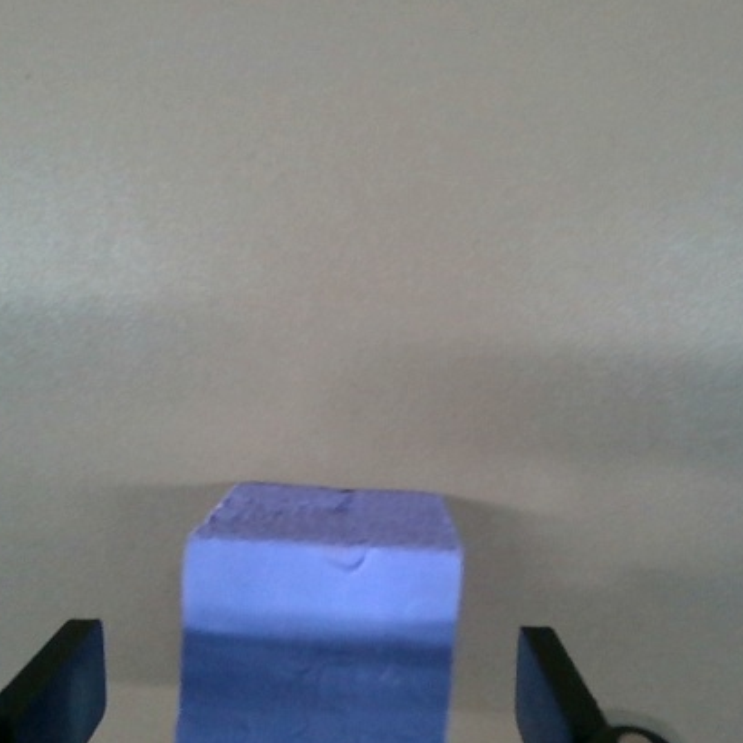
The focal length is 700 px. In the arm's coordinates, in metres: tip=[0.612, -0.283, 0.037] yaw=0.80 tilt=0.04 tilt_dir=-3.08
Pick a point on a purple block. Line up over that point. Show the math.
Purple block: at (319, 653)
Going straight down, the gripper lands at: (311, 661)
Offset right in the picture ≈ 0.004 m
Offset up in the picture ≈ 0.011 m
Picture right, in the arm's axes = (cos(yaw), sin(yaw)) = (cos(0.80), sin(0.80)) = (0.697, 0.717)
Picture up, in the arm's axes = (-sin(yaw), cos(yaw)) = (-0.717, 0.697)
Move = offset right * picture right + offset up * picture up = 0.004 * (0.697, 0.717) + 0.011 * (-0.717, 0.697) = (-0.005, 0.011) m
Goal = tip + move = (0.612, -0.283) + (-0.005, 0.011) = (0.607, -0.272) m
Distance to move = sqrt((-0.005)^2 + 0.011^2) = 0.012 m
Lined up before the move (within 0.02 m)? 0.012 < 0.02, so yes
